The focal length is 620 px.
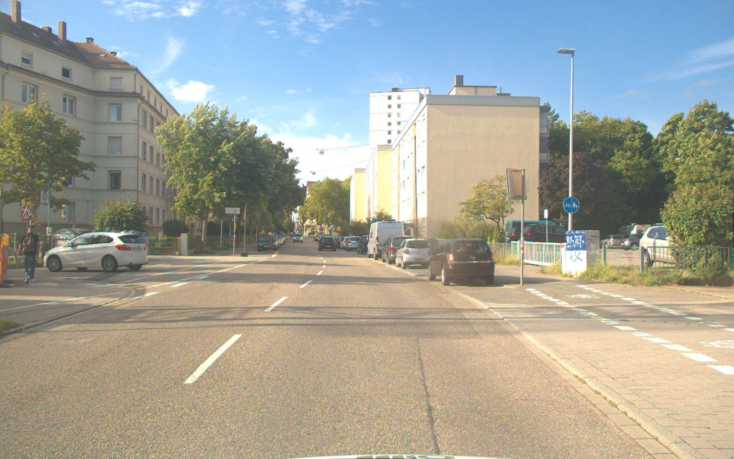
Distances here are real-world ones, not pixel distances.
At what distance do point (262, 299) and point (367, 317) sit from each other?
412cm

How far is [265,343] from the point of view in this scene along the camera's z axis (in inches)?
333

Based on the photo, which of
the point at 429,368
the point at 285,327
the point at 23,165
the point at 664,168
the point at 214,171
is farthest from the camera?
the point at 664,168

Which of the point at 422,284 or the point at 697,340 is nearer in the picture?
the point at 697,340

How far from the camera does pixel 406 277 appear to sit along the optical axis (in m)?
24.1

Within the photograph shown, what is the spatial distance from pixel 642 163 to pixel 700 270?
168 ft

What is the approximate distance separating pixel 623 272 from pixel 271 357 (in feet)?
50.0

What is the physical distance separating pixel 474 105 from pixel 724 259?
164ft

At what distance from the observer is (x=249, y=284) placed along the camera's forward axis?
1919cm

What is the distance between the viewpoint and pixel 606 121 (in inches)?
2820

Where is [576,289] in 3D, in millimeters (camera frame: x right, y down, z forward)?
(5781, 1724, 17533)

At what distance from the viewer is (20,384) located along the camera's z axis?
6.42m

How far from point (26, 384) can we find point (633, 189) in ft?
222

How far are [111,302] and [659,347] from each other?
457 inches

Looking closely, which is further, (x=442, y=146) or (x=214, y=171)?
(x=442, y=146)

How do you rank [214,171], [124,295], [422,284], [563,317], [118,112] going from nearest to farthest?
[563,317] < [124,295] < [422,284] < [214,171] < [118,112]

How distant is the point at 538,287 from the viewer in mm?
18142

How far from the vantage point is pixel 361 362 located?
730 cm

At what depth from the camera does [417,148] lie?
7438cm

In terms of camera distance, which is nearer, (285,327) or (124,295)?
(285,327)

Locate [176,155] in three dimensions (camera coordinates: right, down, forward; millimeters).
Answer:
(-14858, -5100, 46737)

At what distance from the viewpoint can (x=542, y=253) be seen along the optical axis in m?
28.6

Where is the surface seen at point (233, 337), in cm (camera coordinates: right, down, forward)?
(-205, 156, 909)
